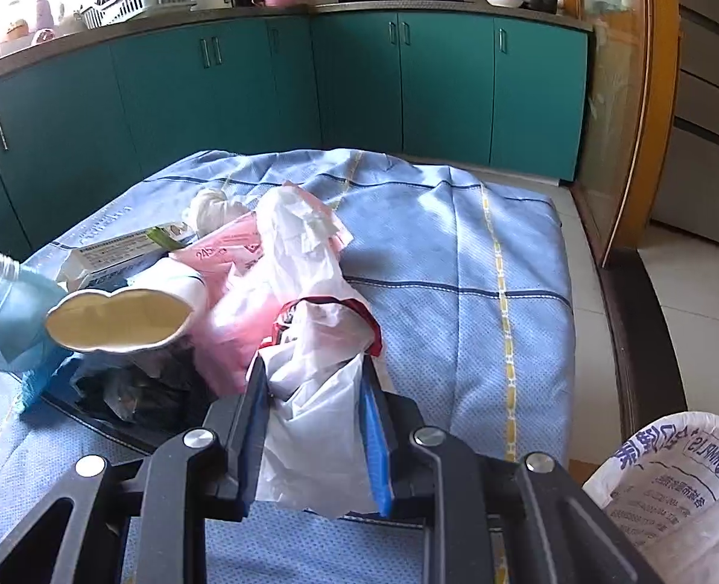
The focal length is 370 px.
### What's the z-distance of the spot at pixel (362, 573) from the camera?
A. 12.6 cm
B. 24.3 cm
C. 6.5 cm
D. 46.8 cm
A.

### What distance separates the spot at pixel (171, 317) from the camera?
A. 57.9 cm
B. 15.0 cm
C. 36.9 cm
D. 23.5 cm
B.

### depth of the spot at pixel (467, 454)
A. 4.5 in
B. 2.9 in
B.

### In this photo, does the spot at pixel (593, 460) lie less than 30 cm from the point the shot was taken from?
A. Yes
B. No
B.

